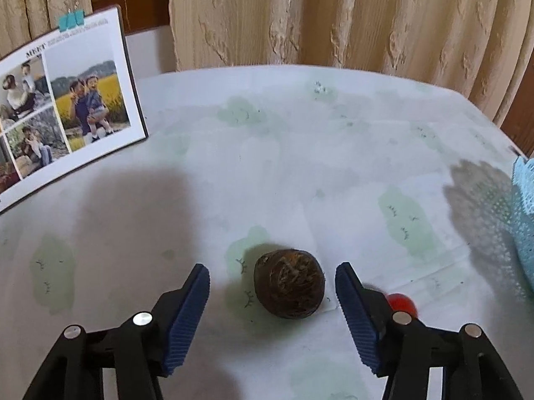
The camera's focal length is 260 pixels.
The dark brown round fruit @ 288,284 is approximately 3.9 centimetres in width.
The real-world distance between the small red fruit @ 401,303 and the dark brown round fruit @ 288,284 is approximately 6.5 centimetres.
For the table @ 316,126 versus the small red fruit @ 401,303, closer to the camera is the small red fruit.
